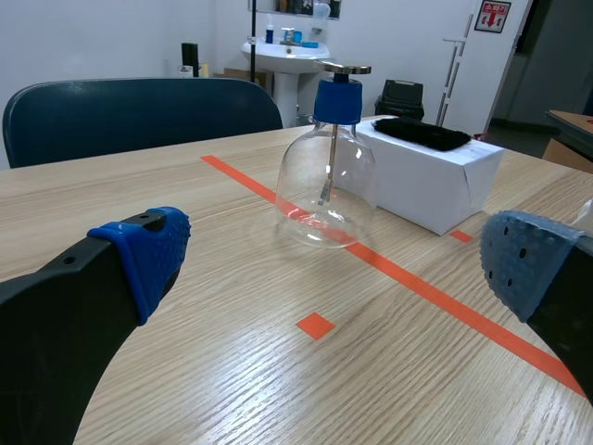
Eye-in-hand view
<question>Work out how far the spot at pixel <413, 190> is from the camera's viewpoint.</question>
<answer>The depth is 383 millimetres.</answer>
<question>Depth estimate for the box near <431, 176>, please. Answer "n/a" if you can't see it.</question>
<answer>That's 364 millimetres.</answer>
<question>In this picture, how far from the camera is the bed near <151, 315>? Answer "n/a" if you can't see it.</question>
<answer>n/a</answer>
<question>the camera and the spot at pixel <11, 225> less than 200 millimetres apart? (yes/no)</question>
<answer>no</answer>
